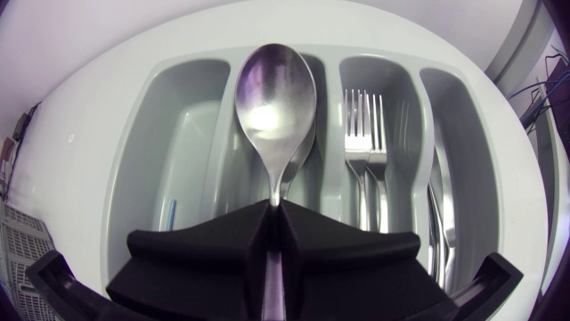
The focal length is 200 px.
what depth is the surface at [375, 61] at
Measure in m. 0.124m
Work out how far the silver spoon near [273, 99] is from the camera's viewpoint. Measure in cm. 10.3cm
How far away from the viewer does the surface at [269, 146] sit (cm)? 10.1cm
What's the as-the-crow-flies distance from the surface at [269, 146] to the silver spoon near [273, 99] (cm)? 2.5cm
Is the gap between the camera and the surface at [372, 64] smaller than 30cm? yes
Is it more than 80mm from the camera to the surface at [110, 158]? yes
